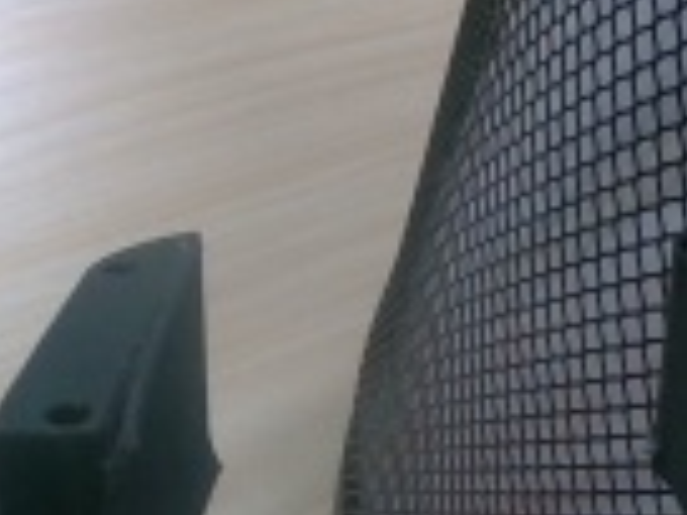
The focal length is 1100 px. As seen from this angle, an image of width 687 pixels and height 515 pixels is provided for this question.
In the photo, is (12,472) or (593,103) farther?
(593,103)

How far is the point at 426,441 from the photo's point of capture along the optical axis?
0.618 feet

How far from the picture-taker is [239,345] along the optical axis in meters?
0.28

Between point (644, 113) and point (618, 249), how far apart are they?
0.02m

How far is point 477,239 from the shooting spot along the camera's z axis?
16.8 centimetres

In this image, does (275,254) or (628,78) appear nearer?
(628,78)

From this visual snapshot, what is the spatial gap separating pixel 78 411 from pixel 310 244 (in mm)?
230

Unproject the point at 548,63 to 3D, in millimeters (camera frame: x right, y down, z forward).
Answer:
(26, -25, 140)

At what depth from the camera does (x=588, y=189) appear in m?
0.14

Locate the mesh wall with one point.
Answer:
(578, 153)

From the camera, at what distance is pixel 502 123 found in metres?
0.16

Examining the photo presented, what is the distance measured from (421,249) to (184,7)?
0.714 ft

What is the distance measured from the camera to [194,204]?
0.31 meters

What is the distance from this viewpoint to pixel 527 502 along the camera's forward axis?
167 mm

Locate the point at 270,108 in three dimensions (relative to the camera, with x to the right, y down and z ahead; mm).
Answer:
(-23, -47, 347)

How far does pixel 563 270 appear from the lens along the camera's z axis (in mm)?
147

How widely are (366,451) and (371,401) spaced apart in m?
0.01

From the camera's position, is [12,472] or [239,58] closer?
[12,472]
